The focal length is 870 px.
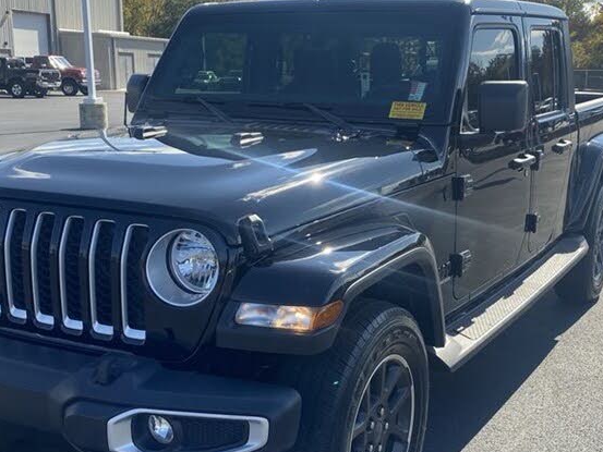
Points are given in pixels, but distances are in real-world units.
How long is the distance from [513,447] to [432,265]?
4.15ft

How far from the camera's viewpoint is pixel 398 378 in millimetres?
3164

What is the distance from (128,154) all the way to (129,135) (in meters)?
0.62

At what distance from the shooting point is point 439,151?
376 centimetres

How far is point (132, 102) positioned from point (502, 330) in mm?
2292

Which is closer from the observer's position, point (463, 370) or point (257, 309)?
point (257, 309)

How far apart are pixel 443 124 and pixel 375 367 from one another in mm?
1352

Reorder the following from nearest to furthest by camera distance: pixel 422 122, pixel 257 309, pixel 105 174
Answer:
pixel 257 309, pixel 105 174, pixel 422 122

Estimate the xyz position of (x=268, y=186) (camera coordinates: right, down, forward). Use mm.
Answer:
(-110, -131, 2940)

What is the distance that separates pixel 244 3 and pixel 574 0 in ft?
268

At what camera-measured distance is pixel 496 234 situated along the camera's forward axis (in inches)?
173

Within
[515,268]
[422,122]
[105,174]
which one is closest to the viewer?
[105,174]

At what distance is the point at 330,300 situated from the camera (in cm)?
259

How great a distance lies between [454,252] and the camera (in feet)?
12.7

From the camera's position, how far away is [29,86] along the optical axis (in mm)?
35598

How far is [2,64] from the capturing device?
35.7m

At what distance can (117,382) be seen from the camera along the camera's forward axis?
254 cm

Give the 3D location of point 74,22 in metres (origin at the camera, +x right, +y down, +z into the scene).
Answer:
(-12.93, -11.60, 50.70)

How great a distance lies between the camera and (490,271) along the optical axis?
4379 millimetres

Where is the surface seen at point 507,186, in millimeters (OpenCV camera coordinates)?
(1068, -202, 4476)

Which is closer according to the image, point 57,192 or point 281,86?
point 57,192

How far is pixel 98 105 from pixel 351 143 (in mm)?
16225
